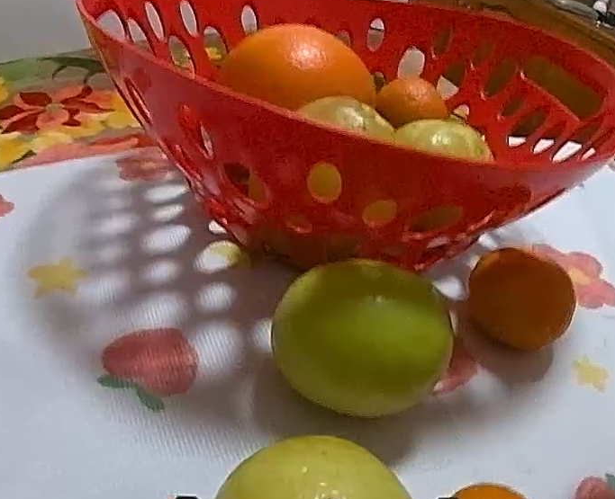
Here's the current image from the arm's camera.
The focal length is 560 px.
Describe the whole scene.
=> A red plastic basket with holes in its sides sits on a white cloth printed with strawberries, flowers and stars, holding orange and pale green fruits. More green and orange fruits lie on the cloth in front of it. The basket casts a patterned shadow to the left, and a colorful floral fabric shows behind it.
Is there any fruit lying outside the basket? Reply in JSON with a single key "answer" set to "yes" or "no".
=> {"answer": "yes"}
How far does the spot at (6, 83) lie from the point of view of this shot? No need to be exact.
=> 103 centimeters
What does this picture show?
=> It shows green and orange fruits in and around a red perforated basket on a white printed tablecloth.
